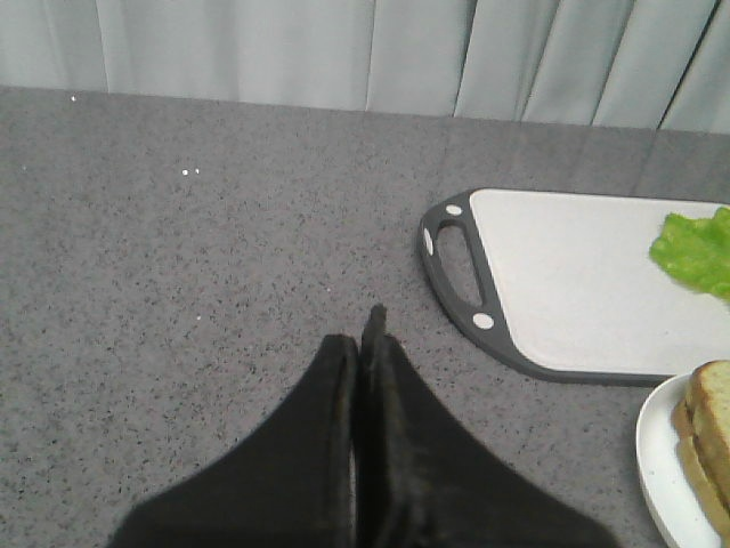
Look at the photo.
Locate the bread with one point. (x=710, y=438)
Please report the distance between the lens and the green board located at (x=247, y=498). not found
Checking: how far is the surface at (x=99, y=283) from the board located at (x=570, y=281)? 37.2 cm
